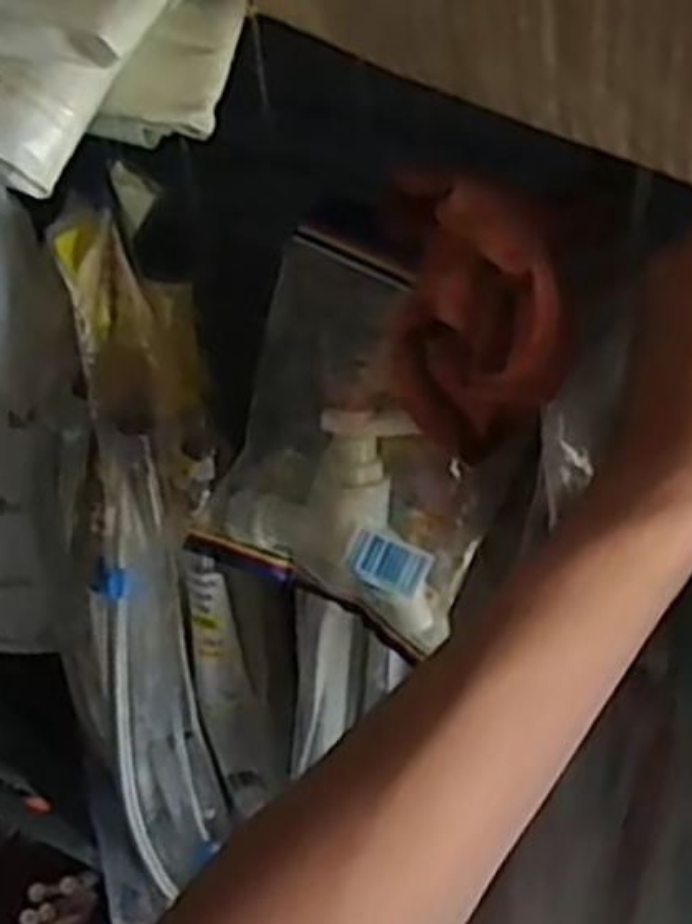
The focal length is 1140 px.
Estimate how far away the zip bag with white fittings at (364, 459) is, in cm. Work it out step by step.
Opposite edges: (404, 262), (268, 570)
Real span ≈ 15.3 cm
Span in the image = √((404 − 268)² + (570 − 262)²) = 337 px
Depth = focal length × real span ÷ span in the image = 1140 × 15.3 ÷ 337 = 51.8 cm
